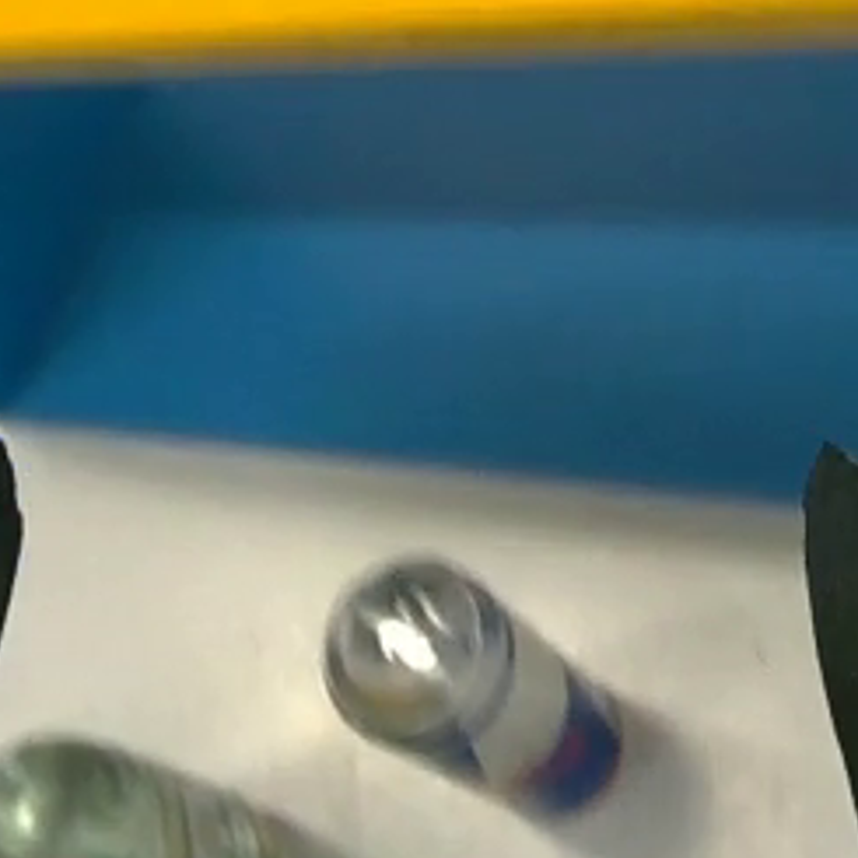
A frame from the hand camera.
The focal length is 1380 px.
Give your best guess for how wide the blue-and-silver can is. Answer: 45 mm
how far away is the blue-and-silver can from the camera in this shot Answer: 364 mm
